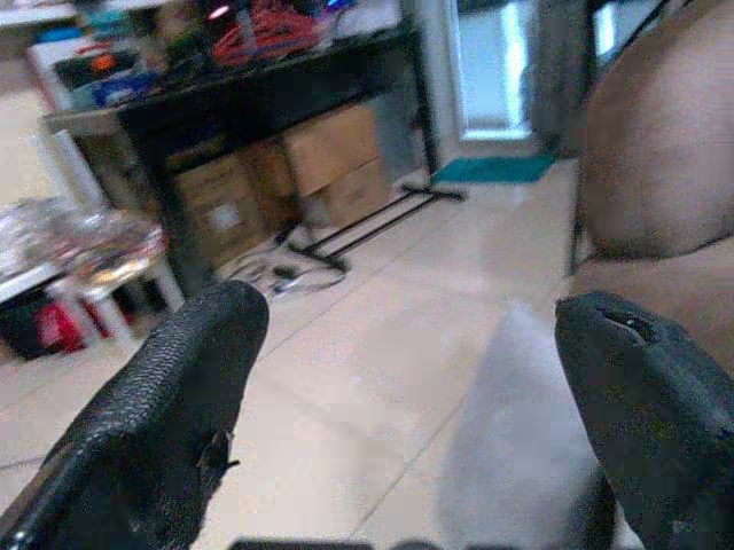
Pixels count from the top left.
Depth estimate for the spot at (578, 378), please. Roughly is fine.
~0.09m.

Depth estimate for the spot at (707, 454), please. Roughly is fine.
~0.06m.

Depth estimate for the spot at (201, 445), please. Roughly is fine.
~0.07m.

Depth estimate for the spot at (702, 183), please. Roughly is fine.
~0.63m.

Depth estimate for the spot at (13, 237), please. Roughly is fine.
~1.46m.

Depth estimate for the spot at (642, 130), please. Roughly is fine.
~0.61m.

